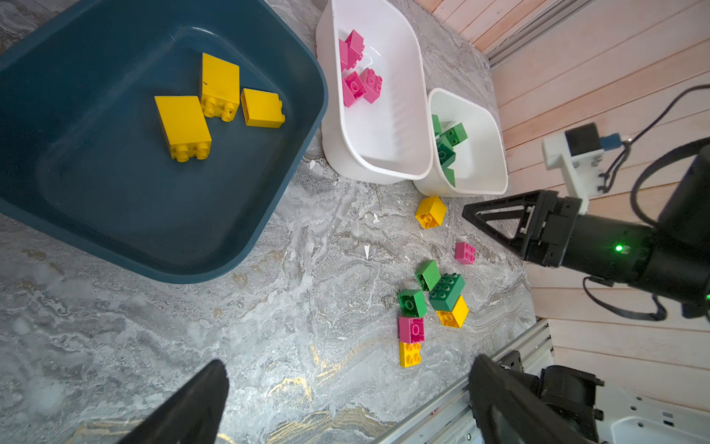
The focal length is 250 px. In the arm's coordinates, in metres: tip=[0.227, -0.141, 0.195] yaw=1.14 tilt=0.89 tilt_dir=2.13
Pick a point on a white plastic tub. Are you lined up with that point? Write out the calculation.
White plastic tub: pixel (378, 137)
Where the gripper would land if lowered vertically: (237, 325)
Offset right in the image: about 0.185 m
Offset up in the image: about 0.252 m
Image right, in the arm's axes = (cos(yaw), sin(yaw)) = (cos(1.14), sin(1.14)) = (0.418, 0.909)
Image up, in the arm's axes = (-sin(yaw), cos(yaw)) = (-0.909, 0.418)
Move = offset right * image right + offset up * image up = 0.185 * (0.418, 0.909) + 0.252 * (-0.909, 0.418) = (-0.152, 0.274) m
New position = tip + move = (0.227, -0.141) + (-0.152, 0.274) = (0.075, 0.133) m
Length of the move = sqrt((-0.152)^2 + 0.274^2) = 0.313 m
Lined up (within 0.02 m)? 0.313 >= 0.02, so no
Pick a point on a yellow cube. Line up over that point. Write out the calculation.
Yellow cube: pixel (183, 124)
Where the gripper would land if lowered vertically: (237, 325)
Offset right in the image: about -0.066 m
Offset up in the image: about 0.158 m
Image right, in the arm's axes = (cos(yaw), sin(yaw)) = (cos(1.14), sin(1.14)) = (0.418, 0.909)
Image up, in the arm's axes = (-sin(yaw), cos(yaw)) = (-0.909, 0.418)
Move = offset right * image right + offset up * image up = -0.066 * (0.418, 0.909) + 0.158 * (-0.909, 0.418) = (-0.171, 0.006) m
New position = tip + move = (0.227, -0.141) + (-0.171, 0.006) = (0.056, -0.135) m
Length of the move = sqrt((-0.171)^2 + 0.006^2) = 0.171 m
Lined up already (within 0.02 m)? 0.171 >= 0.02, so no
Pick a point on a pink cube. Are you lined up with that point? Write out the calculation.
Pink cube: pixel (410, 324)
Where the gripper would land if lowered vertically: (237, 325)
Offset right in the image: about 0.235 m
Offset up in the image: about -0.014 m
Image right, in the arm's axes = (cos(yaw), sin(yaw)) = (cos(1.14), sin(1.14)) = (0.418, 0.909)
Image up, in the arm's axes = (-sin(yaw), cos(yaw)) = (-0.909, 0.418)
Move = offset right * image right + offset up * image up = 0.235 * (0.418, 0.909) + (-0.014) * (-0.909, 0.418) = (0.111, 0.208) m
New position = tip + move = (0.227, -0.141) + (0.111, 0.208) = (0.338, 0.067) m
Length of the move = sqrt(0.111^2 + 0.208^2) = 0.236 m
Lined up (within 0.02 m)? 0.236 >= 0.02, so no
